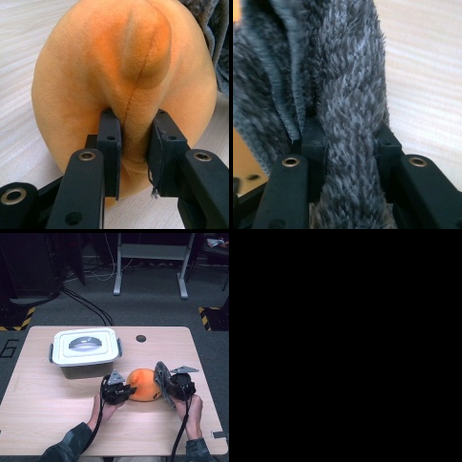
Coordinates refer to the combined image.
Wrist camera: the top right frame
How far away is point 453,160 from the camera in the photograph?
0.613 feet

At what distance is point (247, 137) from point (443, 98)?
0.19 meters

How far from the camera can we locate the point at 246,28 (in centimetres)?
7.7

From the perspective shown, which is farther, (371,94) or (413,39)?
(413,39)

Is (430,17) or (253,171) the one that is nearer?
(253,171)

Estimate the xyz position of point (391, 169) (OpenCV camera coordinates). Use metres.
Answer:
(0.015, 0.020, 0.078)

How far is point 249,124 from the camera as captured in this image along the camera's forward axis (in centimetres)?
8.6

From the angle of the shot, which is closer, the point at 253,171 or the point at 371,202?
the point at 371,202

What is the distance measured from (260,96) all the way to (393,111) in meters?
0.14

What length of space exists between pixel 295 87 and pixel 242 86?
0.02 meters

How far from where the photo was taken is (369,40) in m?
0.08

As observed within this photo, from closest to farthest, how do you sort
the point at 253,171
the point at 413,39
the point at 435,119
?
the point at 253,171 → the point at 435,119 → the point at 413,39

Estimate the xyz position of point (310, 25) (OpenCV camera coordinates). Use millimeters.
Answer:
(-15, -36, 84)

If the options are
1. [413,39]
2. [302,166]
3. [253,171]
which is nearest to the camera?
[302,166]

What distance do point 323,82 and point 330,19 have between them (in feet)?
0.08

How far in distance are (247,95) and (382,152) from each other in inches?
2.34

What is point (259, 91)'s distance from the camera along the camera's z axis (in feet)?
0.29

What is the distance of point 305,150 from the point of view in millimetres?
74

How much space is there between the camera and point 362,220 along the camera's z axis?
0.07 meters

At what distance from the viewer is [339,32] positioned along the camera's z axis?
3.20 inches

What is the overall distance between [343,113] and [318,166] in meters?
0.02

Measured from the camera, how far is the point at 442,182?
6.5cm

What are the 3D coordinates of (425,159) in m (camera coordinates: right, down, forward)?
(0.027, 0.016, 0.077)
